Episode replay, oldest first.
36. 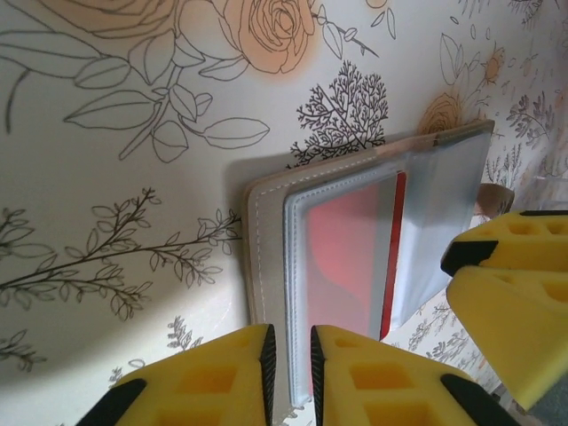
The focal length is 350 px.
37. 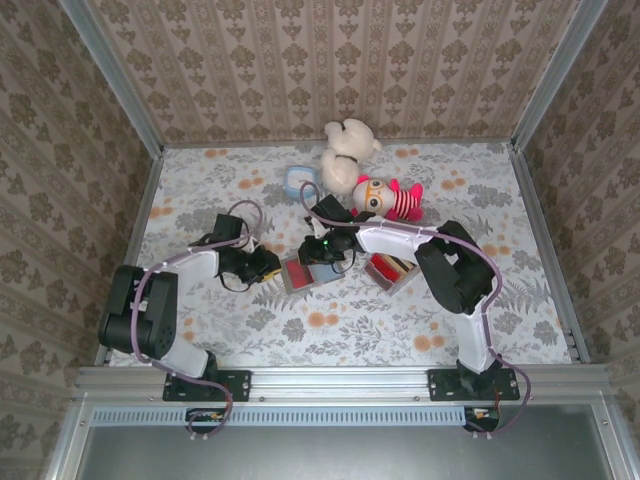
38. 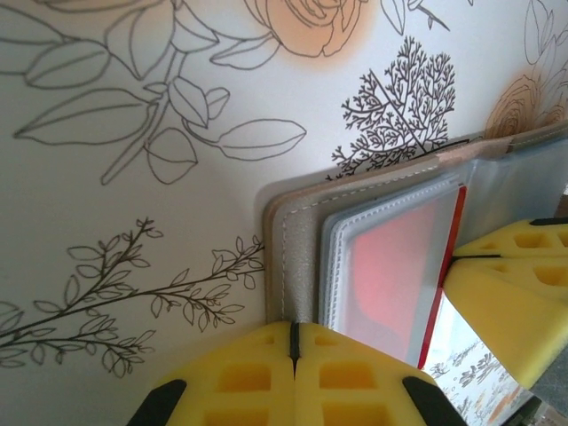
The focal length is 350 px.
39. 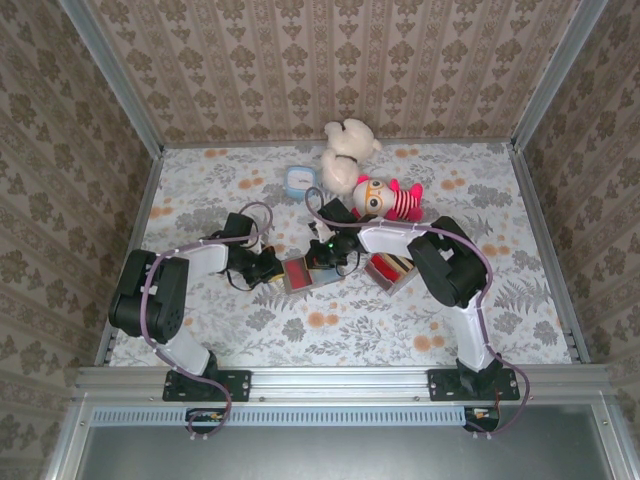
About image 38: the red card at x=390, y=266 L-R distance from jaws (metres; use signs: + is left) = -0.03
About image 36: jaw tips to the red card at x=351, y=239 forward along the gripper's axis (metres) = 0.04
